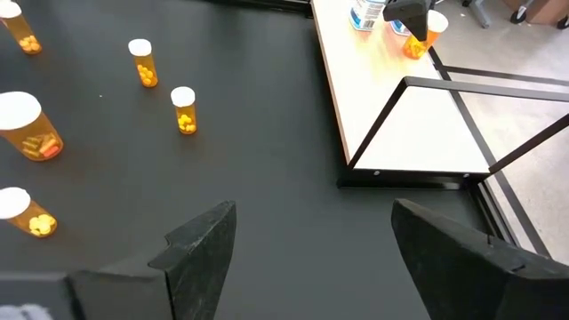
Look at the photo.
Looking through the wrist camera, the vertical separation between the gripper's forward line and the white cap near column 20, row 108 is 5 millimeters up.
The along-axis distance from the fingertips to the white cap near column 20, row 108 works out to 189 millimeters.
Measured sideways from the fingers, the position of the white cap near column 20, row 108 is 276 millimeters to the left.
